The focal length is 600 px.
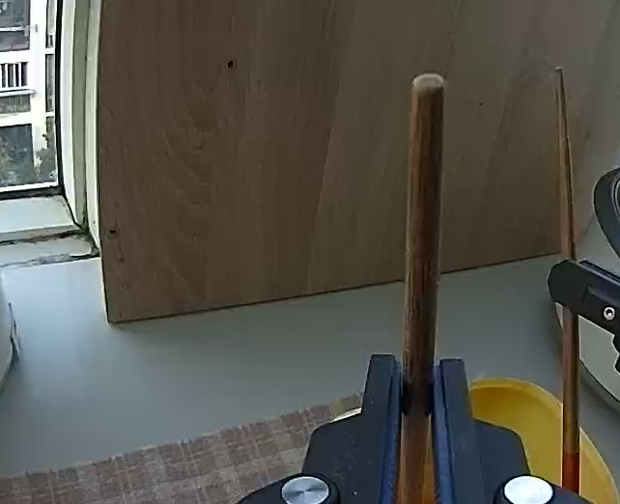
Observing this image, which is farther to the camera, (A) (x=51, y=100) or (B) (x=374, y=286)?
(B) (x=374, y=286)

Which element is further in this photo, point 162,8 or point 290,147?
point 290,147

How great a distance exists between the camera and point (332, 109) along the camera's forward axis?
0.431 meters

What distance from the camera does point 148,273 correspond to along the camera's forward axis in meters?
0.447

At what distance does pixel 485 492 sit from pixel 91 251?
489 millimetres

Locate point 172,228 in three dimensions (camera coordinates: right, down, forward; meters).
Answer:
(-0.103, -0.017, 0.434)

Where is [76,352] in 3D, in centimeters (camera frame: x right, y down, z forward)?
(-18.2, 7.8, 43.1)

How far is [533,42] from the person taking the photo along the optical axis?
466 mm

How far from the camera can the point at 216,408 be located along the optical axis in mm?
422

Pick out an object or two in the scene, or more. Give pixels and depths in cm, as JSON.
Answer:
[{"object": "thick wooden stick", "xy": [420, 232], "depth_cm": 11.0}, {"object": "wooden board", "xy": [352, 41], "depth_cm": 40.4}]

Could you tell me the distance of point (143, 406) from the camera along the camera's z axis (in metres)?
0.410

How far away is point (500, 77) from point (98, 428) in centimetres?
42.3

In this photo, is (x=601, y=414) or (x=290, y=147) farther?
(x=601, y=414)

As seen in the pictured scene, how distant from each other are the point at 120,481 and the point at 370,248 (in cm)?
29.1

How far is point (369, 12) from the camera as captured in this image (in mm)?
396

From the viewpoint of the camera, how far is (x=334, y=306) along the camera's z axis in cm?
52.6

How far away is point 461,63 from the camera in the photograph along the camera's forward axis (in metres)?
0.450

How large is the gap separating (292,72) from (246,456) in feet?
0.873
